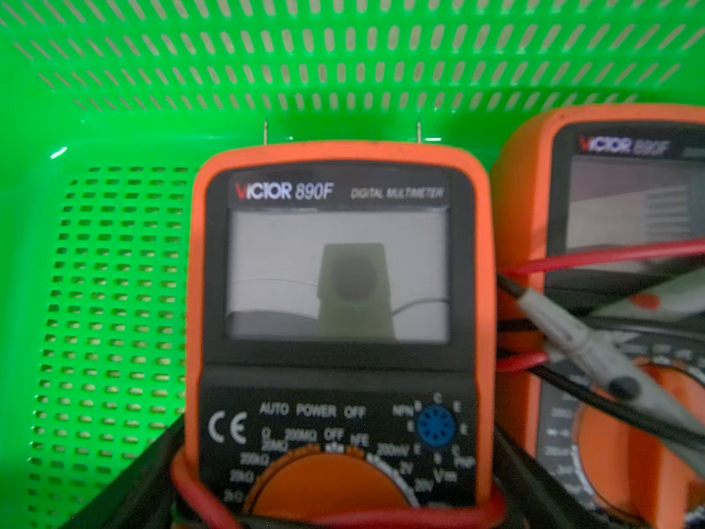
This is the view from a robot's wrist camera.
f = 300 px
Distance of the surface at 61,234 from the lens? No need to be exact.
14 centimetres from the camera.
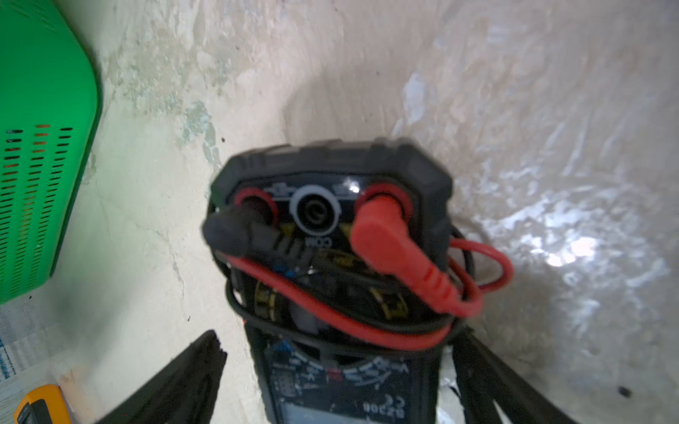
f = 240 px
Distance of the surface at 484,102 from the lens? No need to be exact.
8 centimetres from the camera.
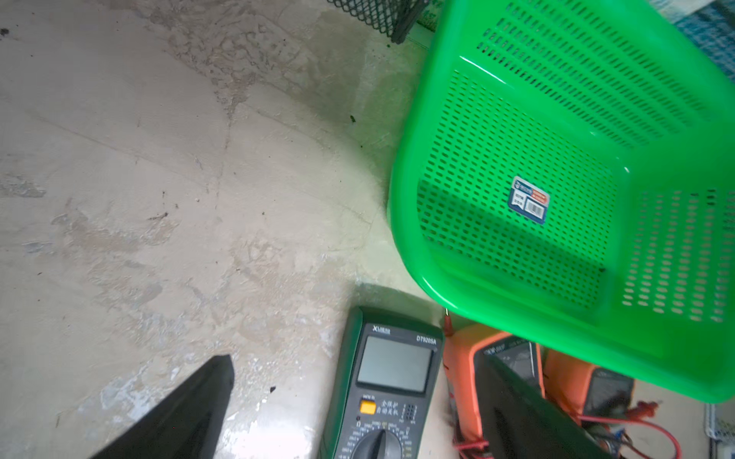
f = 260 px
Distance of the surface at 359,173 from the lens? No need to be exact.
23 centimetres from the camera.
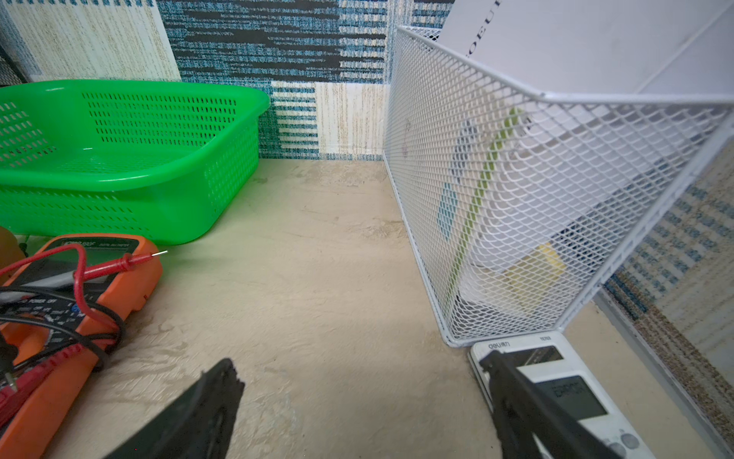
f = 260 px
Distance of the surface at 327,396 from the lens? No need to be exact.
18 centimetres from the camera.
